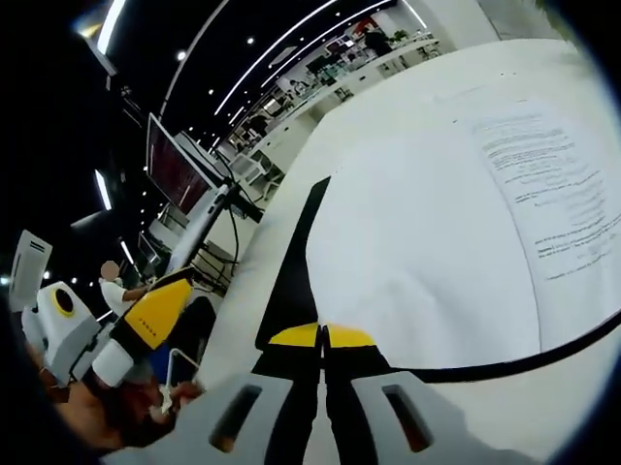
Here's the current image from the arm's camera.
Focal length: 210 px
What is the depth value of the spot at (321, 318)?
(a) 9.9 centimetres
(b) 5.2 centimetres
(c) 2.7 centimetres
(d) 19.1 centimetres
(d)
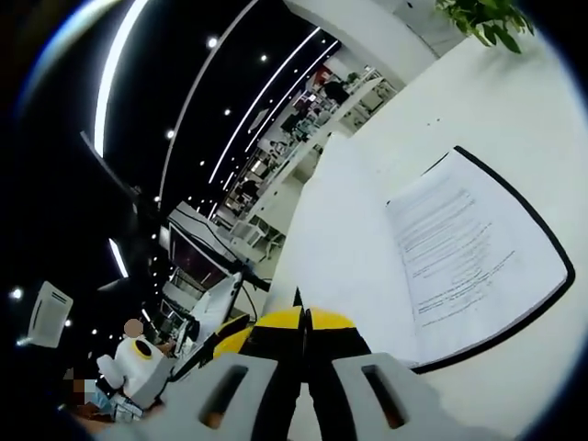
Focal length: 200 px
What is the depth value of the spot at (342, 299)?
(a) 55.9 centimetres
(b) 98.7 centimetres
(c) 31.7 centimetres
(c)
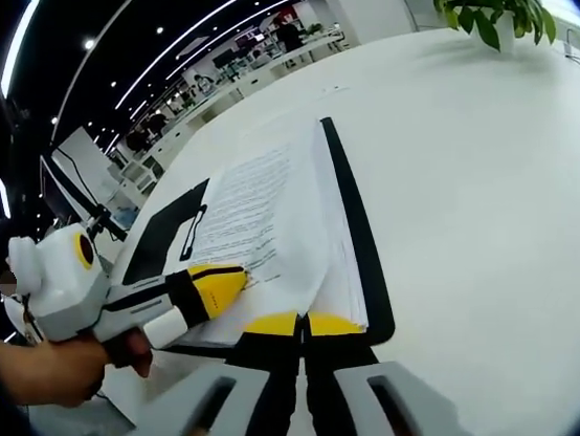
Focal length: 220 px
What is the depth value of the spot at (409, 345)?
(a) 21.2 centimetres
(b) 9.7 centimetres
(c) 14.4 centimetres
(b)
